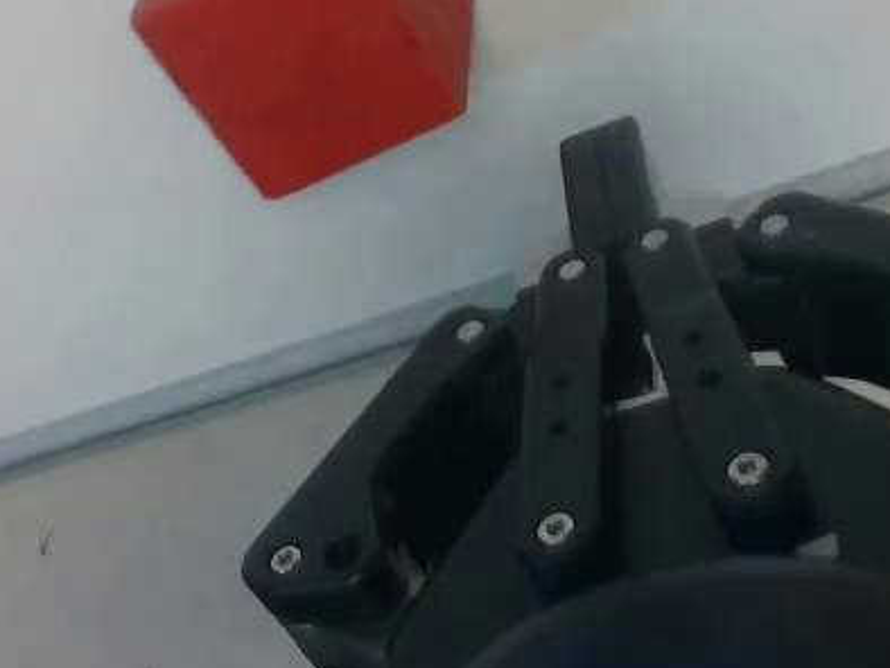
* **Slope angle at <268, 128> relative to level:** 1 degree
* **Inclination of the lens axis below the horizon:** 47 degrees
